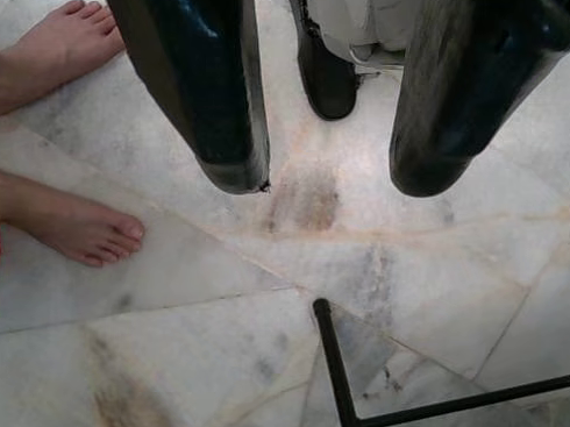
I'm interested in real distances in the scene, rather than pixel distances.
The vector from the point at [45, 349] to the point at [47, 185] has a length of 0.243 m.
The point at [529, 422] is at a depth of 0.687 m.
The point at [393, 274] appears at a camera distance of 0.670 m.
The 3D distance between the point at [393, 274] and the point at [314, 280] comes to 0.117 m.
